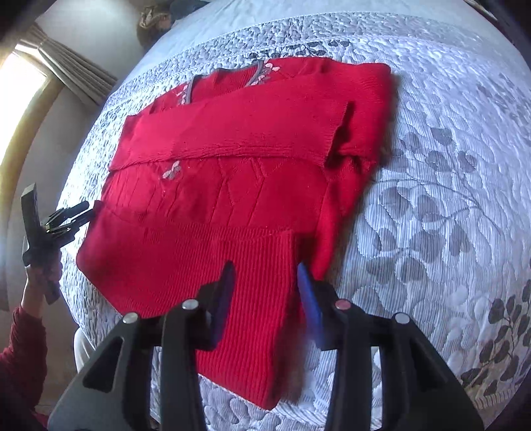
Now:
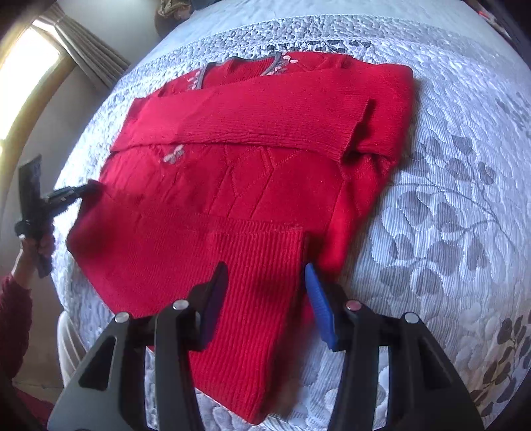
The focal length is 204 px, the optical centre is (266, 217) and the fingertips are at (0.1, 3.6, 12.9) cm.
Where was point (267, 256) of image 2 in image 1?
[265, 258]
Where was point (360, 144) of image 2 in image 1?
[341, 148]
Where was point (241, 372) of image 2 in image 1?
[251, 361]
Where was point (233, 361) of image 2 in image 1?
[242, 352]
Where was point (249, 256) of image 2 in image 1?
[249, 259]
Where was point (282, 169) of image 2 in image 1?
[272, 177]
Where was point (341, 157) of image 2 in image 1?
[324, 162]
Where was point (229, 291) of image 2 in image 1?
[235, 291]
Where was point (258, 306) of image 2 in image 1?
[260, 303]
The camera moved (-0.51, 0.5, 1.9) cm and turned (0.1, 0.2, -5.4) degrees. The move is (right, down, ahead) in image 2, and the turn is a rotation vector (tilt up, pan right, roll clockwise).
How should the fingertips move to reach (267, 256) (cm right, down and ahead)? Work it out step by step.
Same point in image 1: (265, 258)
Lens distortion: small
Corrected for the turn = (265, 258) rotated by (-0.1, -0.2, 5.4) degrees = (260, 258)
Disparity in x = 260 − 267 = -7 px, too small to triangulate
Depth ≈ 14.0 cm
Right of the camera = (x − centre x) × depth ÷ focal length = (267 − 266) × 14.0 ÷ 204 = 0.1 cm
Down from the camera = (y − centre y) × depth ÷ focal length = (256 − 217) × 14.0 ÷ 204 = 2.7 cm
Offset = (right, down, depth) − fingertips = (0.1, 2.7, 14.0) − (0.1, 3.6, 12.9) = (0.0, -0.9, 1.1) cm
Between the fingers? maybe
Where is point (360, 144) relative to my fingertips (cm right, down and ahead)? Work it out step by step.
Same point in image 1: (341, 148)
Lens distortion: too large to triangulate
Depth ≈ 14.5 cm
Right of the camera ≈ 7.6 cm
Down from the camera ≈ -6.0 cm
Offset = (right, down, depth) − fingertips = (7.6, -6.0, 14.5) − (0.1, 3.6, 12.9) = (7.5, -9.6, 1.6) cm
Between the fingers? no
